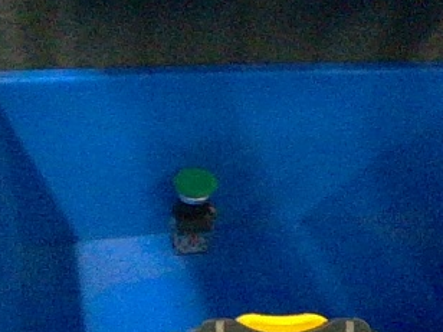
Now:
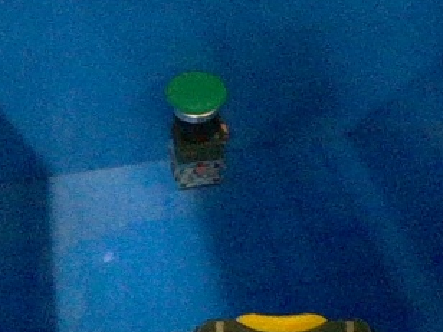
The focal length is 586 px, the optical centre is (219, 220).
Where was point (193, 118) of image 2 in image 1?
[192, 201]
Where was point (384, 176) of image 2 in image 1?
[327, 250]
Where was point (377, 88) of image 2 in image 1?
[322, 186]
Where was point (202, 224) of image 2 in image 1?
[194, 281]
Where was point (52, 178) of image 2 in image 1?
[81, 243]
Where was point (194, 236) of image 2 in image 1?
[189, 289]
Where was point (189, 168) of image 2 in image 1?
[185, 239]
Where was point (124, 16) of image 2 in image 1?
[149, 129]
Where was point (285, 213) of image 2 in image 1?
[255, 275]
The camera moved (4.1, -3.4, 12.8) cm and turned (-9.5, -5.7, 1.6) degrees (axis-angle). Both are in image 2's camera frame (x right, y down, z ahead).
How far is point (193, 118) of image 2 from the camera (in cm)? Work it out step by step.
Same point in image 1: (192, 201)
Lens distortion: small
With the camera's turn undone = (192, 201) rotated by (9.5, 5.7, -1.6) degrees = (249, 102)
Disparity in x = 249 - 193 = 56 px
Pixels from centre = 249 - 219 = 30 px
Depth = (focal length * move right - pixels from centre * move ahead) / disparity = (586 * 4.1 - 30 * 12.8) / 56 = (2402.6 - 384) / 56 = 2018.6 / 56 = 36.0 cm
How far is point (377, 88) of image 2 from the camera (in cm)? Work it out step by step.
Same point in image 1: (322, 186)
Lens distortion: small
With the camera's turn undone = (322, 186) rotated by (9.5, 5.7, -1.6) degrees = (384, 81)
Disparity in x = 384 - 377 = 7 px, too small to triangulate
Depth by eye: about 41.6 cm
